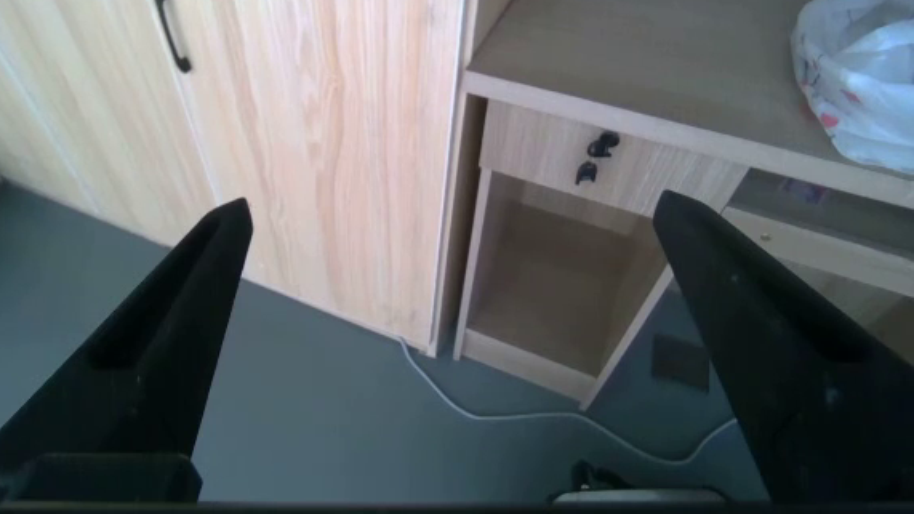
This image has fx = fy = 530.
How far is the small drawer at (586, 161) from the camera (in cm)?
60.8
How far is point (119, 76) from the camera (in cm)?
83.3
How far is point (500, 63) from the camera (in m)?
0.612
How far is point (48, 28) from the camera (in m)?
0.818
